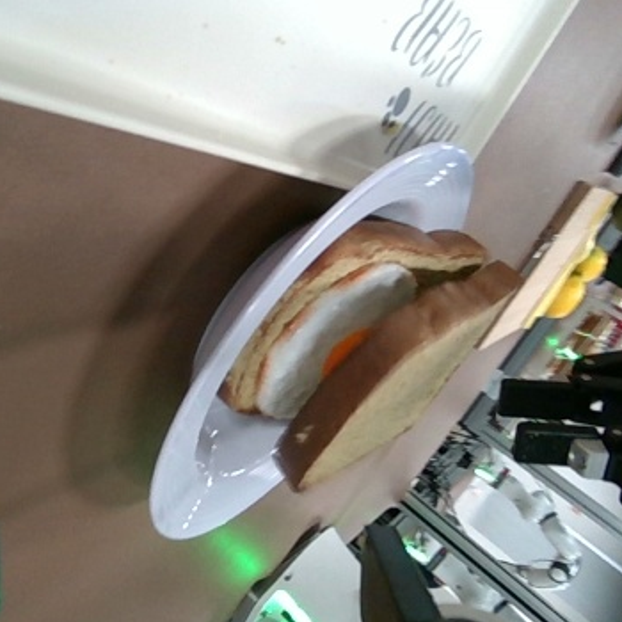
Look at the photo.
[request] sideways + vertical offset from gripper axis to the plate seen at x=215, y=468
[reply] Right 0.6 centimeters, then down 2.8 centimeters.
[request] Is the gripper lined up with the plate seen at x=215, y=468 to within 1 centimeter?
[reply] No.
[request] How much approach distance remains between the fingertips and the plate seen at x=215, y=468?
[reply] 16.0 centimeters.
